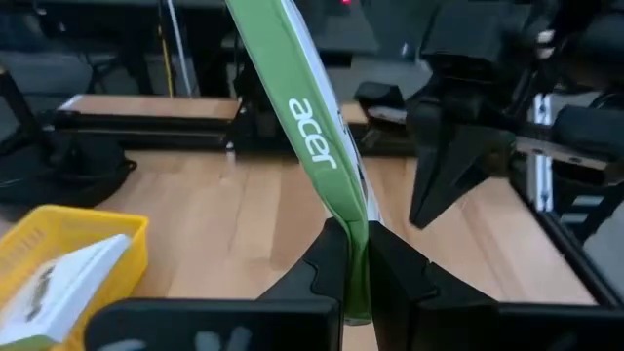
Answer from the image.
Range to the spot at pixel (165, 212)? 37.9 centimetres
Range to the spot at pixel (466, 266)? 33.8 centimetres
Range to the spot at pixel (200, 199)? 39.9 centimetres
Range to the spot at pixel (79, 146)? 40.7 centimetres
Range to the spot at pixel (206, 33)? 70.6 centimetres
